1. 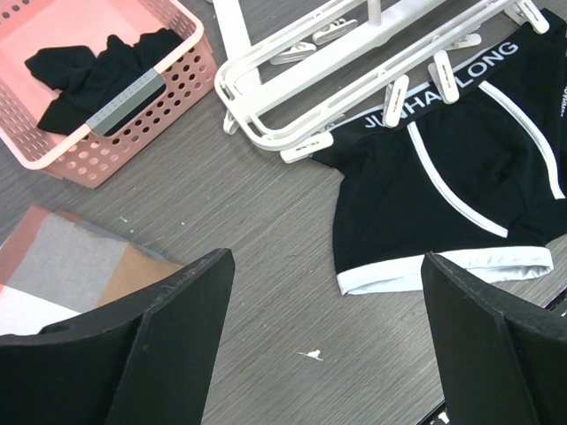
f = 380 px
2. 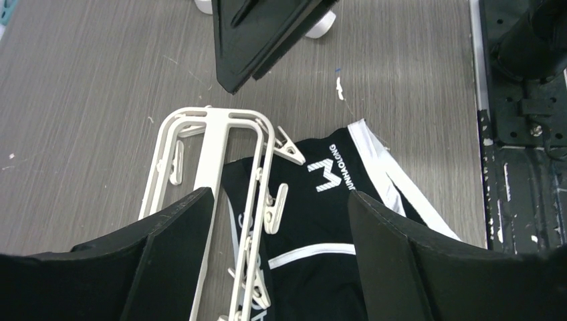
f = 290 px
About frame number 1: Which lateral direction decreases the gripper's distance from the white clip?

Right

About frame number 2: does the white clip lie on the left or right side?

Left

